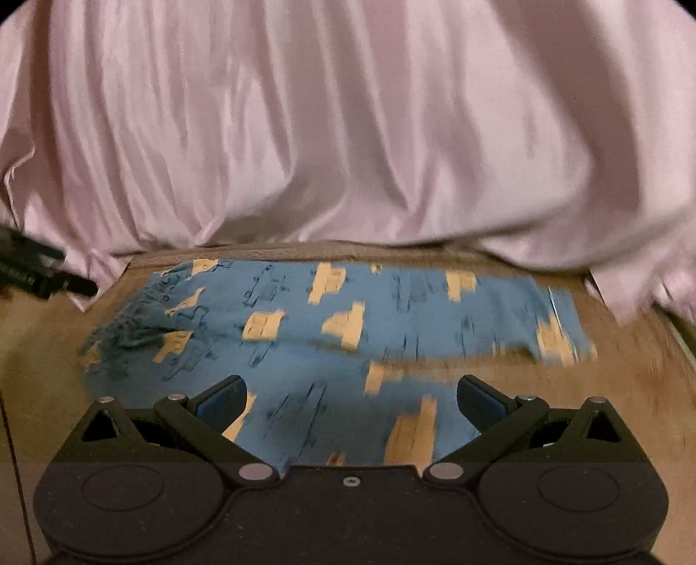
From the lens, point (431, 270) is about 44.2 cm away.
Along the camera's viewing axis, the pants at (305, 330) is 35.0 cm out.
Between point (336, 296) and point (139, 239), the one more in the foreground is point (336, 296).
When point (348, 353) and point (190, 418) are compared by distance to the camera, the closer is point (190, 418).
